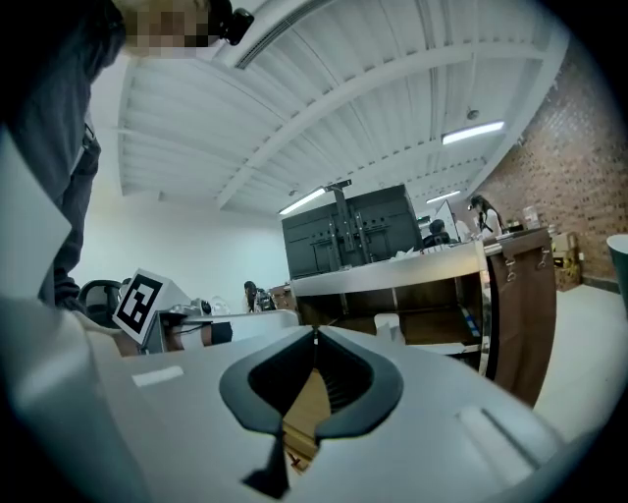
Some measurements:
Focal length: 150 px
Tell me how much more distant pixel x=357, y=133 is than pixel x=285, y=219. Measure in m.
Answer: 0.40 m.
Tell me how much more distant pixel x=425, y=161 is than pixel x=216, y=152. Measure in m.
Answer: 0.99 m.
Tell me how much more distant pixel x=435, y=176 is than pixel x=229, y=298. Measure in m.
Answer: 0.80 m.
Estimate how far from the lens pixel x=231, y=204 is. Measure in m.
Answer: 2.85 m.
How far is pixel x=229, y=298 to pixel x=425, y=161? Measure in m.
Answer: 4.95 m.
